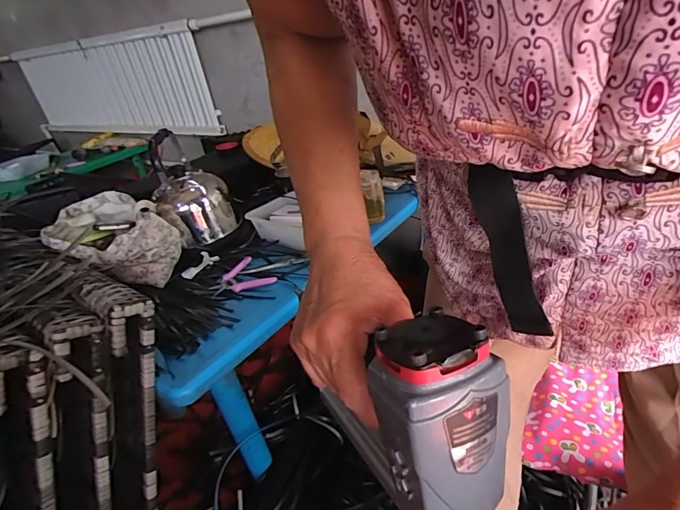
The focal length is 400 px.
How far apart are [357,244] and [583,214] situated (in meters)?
0.15

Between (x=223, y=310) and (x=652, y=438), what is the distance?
77.7 centimetres

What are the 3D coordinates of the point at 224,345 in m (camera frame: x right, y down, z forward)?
(-0.216, 0.173, 0.802)

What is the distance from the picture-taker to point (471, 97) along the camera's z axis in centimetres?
14.9

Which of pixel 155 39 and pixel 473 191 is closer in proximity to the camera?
pixel 473 191

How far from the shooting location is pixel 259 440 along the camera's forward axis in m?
1.00

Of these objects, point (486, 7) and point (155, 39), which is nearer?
point (486, 7)

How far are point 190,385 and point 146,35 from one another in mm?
2184

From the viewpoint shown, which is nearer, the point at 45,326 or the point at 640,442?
the point at 640,442

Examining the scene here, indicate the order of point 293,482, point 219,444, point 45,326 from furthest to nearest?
point 219,444, point 293,482, point 45,326

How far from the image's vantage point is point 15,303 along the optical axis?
69.8 cm

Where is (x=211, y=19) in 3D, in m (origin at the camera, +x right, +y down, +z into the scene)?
(-0.595, -1.116, 1.992)

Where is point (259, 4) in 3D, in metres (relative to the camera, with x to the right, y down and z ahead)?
(-0.060, -0.192, 0.318)

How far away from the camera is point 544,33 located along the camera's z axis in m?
0.11

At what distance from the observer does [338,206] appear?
31.0 centimetres

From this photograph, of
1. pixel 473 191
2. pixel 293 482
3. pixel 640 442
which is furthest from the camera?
pixel 293 482

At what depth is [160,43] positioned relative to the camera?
2222mm

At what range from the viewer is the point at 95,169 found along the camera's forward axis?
2547 millimetres

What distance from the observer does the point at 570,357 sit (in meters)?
0.34

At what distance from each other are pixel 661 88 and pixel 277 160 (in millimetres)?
1171

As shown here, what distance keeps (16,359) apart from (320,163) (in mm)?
575

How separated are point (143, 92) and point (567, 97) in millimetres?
2841

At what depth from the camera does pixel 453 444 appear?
0.599ft
